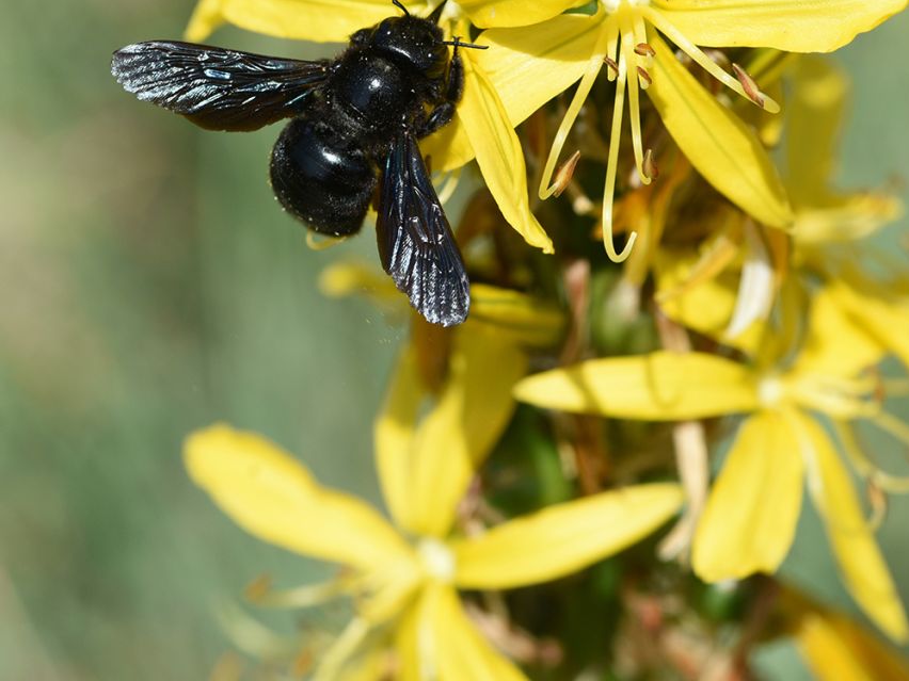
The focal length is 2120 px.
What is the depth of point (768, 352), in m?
0.233
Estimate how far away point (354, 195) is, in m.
0.217
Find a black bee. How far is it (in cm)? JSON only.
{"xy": [336, 135], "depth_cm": 21.6}
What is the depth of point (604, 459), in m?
0.228
